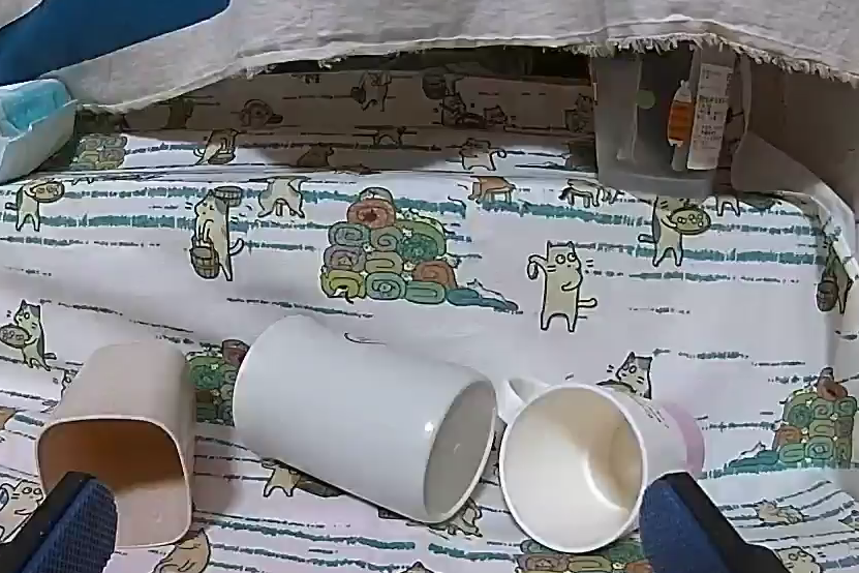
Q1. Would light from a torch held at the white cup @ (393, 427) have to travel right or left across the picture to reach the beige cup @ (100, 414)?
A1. left

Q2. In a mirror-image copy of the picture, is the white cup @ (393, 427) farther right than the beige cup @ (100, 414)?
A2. no

